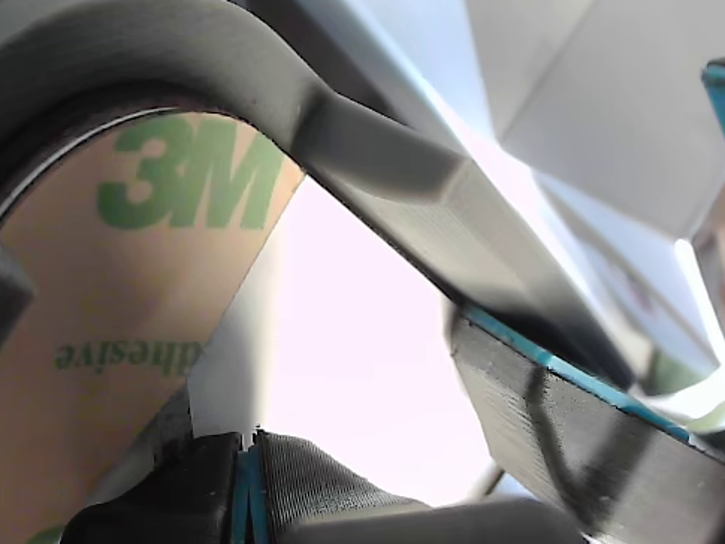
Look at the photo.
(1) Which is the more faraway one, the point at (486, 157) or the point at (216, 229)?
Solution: The point at (486, 157)
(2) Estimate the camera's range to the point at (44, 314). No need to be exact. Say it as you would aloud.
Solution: Ten centimetres
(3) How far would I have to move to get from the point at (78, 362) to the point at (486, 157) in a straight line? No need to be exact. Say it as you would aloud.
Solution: Twenty-five centimetres
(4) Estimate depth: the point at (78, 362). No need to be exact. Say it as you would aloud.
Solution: Ten centimetres
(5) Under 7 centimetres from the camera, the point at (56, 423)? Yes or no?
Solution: No
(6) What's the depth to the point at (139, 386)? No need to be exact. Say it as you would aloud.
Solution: Eleven centimetres
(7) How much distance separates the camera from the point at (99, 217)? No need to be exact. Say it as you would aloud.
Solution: Ten centimetres
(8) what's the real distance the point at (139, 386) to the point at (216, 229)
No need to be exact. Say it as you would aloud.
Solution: Two centimetres
